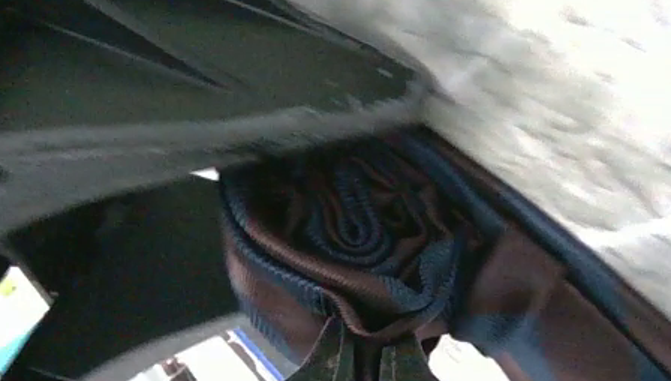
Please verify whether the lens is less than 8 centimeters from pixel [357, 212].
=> no
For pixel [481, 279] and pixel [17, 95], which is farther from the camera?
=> pixel [481, 279]
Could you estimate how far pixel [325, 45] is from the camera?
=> 13.0 centimeters
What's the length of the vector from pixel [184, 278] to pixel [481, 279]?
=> 8.5 centimeters
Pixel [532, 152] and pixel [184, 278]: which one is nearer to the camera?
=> pixel [532, 152]
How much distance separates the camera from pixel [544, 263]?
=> 13.1 centimeters
